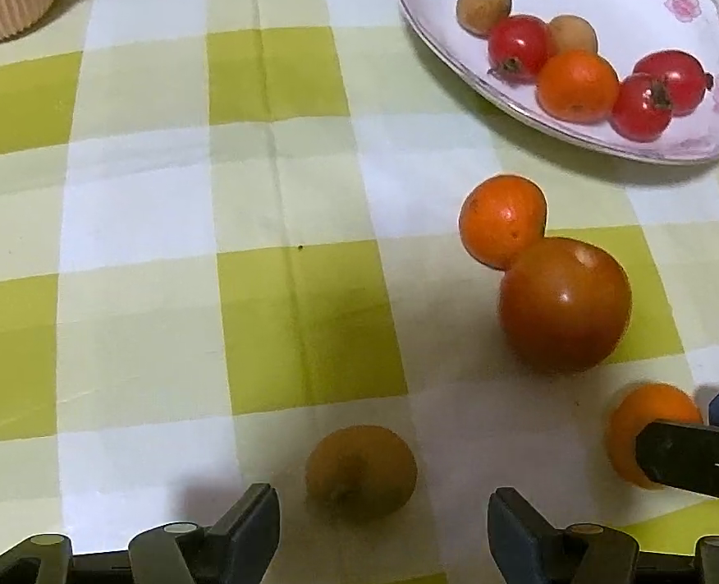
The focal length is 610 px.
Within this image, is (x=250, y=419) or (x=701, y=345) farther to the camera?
(x=701, y=345)

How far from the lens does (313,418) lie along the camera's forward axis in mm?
184

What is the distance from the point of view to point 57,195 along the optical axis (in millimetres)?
205

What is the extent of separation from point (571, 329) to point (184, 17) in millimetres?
212

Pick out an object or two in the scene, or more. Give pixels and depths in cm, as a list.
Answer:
- brown longan (361, 470): 16.4 cm

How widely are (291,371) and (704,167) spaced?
213mm

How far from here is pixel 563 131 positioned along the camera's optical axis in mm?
204

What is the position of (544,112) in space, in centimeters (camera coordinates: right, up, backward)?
(7.5, 7.6, -23.9)

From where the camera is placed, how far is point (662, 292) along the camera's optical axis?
0.729ft

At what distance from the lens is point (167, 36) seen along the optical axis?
246mm

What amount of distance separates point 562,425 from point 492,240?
66mm

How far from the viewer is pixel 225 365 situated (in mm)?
187

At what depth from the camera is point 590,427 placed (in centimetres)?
19.4

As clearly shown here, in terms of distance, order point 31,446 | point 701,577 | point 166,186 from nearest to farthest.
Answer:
point 701,577 → point 31,446 → point 166,186

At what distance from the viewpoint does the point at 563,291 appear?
175 mm

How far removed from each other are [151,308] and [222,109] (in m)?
0.088

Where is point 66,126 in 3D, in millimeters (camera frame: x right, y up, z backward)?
(-116, 68, -219)

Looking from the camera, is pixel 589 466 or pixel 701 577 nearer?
pixel 701 577
